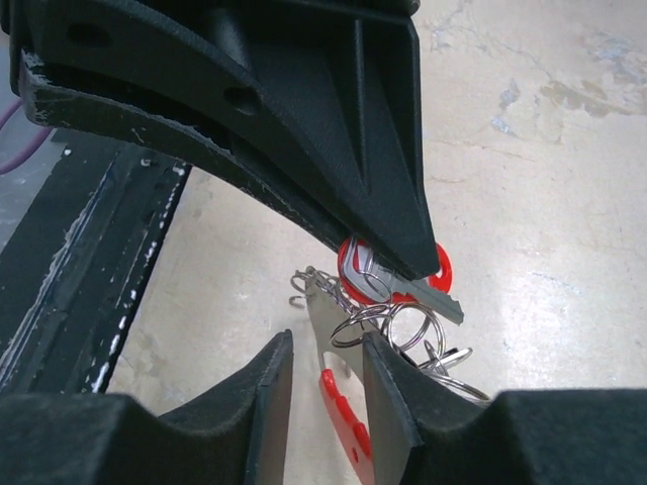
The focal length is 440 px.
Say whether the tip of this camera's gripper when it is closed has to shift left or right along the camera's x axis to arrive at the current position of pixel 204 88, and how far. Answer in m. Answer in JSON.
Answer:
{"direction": "left", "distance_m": 0.029}

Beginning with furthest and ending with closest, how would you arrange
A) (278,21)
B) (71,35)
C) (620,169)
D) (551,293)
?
(620,169), (551,293), (278,21), (71,35)

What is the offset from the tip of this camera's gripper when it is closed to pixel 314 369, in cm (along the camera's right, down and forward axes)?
(-0.7, 4.8, 11.3)

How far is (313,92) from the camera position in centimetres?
12.4

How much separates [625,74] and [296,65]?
0.392 m

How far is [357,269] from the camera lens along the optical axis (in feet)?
0.424

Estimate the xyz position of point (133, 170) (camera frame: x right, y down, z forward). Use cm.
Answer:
(-15.3, -5.8, 35.8)

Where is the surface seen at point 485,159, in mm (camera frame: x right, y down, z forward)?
(127, -65, 340)

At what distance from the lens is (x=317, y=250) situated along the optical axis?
308 millimetres

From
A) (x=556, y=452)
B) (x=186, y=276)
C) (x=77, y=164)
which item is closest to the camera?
(x=556, y=452)

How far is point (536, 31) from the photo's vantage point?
0.425 metres

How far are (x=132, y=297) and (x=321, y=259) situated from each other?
0.130m

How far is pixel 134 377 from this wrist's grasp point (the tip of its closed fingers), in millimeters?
175

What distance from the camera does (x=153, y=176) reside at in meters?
0.355

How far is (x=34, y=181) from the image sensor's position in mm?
356

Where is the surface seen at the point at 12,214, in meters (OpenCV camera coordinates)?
(-0.237, -0.021, 0.337)

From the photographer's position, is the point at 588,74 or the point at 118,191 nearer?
the point at 118,191

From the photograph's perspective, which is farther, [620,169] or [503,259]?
[620,169]

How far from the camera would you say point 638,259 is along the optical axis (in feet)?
0.930

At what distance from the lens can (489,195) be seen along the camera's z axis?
1.053 feet

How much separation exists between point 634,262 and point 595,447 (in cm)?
31.3

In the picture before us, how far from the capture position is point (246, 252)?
12.24 inches

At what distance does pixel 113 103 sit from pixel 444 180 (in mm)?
266

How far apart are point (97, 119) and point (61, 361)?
0.711ft

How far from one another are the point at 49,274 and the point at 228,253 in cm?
12.4

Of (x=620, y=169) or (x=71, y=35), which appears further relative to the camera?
(x=620, y=169)

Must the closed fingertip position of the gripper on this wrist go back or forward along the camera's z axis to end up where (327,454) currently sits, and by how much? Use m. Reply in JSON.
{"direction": "forward", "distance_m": 0.087}
